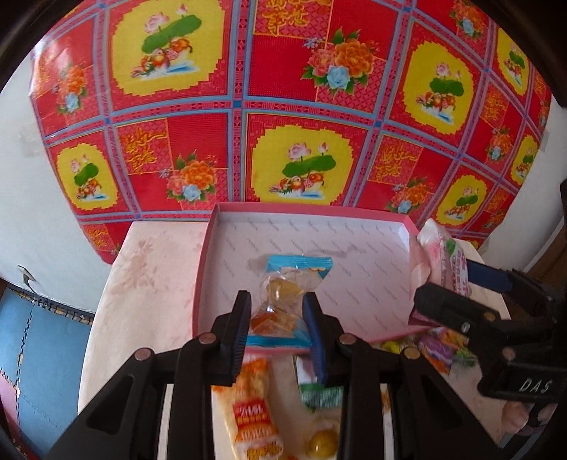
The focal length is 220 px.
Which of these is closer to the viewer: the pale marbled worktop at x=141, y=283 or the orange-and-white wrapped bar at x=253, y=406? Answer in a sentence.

Between the pale marbled worktop at x=141, y=283 and the orange-and-white wrapped bar at x=253, y=406, the one more in the foreground is the orange-and-white wrapped bar.

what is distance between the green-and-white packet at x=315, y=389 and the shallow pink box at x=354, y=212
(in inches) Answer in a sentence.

The distance separating the green-and-white packet at x=315, y=389 and the shallow pink box at x=354, y=212 is roughly 9.0 inches.

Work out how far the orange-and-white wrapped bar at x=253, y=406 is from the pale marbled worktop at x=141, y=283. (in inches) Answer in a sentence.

Measured in 3D, the distance from the orange-and-white wrapped bar at x=253, y=406 to the pale marbled worktop at x=141, y=283 is 6.8 inches.

